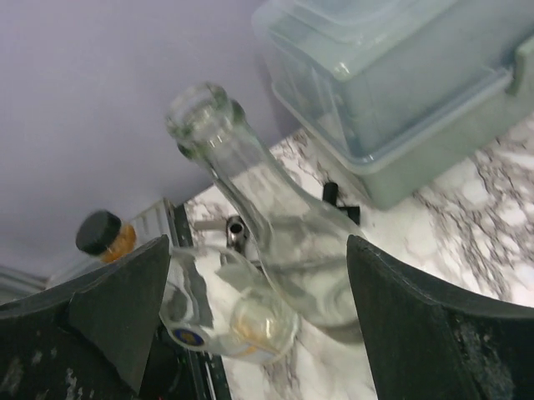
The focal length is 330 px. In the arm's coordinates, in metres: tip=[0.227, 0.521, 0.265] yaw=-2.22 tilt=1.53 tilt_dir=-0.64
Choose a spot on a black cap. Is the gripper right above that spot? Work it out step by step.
Black cap: pixel (98, 231)
Where the gripper would land: (335, 329)
Gap right in the picture ≈ -0.101 m
Gap up in the picture ≈ 0.030 m
Picture right, in the arm's axes = (cos(yaw), sin(yaw)) = (cos(-2.22), sin(-2.22)) = (-0.605, -0.797)
Picture up, in the arm's axes = (-sin(yaw), cos(yaw)) = (0.797, -0.605)
Move = gap right × picture right + gap up × picture up = -0.101 × (-0.605, -0.797) + 0.030 × (0.797, -0.605) = (0.085, 0.062) m
Target = tip + move = (0.227, 0.521) + (0.085, 0.062) = (0.312, 0.583) m
Distance to move = √(0.085² + 0.062²) = 0.105 m
Lined up (within 0.02 m)? 0.105 ≥ 0.02, so no
